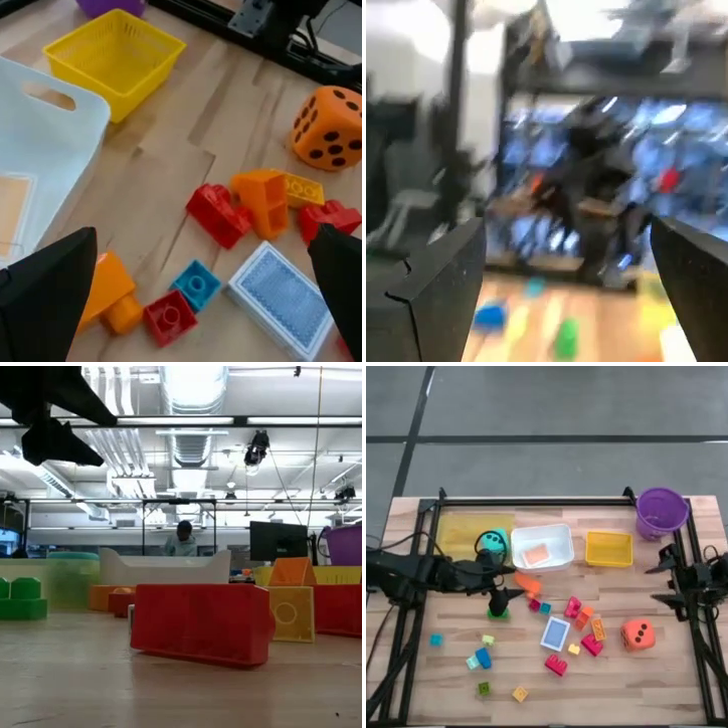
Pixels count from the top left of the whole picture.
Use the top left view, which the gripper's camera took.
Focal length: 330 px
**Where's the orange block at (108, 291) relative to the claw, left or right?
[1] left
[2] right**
[1]

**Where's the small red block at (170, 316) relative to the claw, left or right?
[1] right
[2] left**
[2]

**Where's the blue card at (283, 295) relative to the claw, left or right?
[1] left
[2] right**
[2]

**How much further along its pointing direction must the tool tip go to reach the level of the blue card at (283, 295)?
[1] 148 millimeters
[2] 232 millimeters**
[1]

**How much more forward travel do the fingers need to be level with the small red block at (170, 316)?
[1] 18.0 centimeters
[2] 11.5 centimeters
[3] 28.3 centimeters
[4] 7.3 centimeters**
[2]

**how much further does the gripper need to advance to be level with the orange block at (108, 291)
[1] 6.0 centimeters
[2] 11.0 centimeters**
[2]

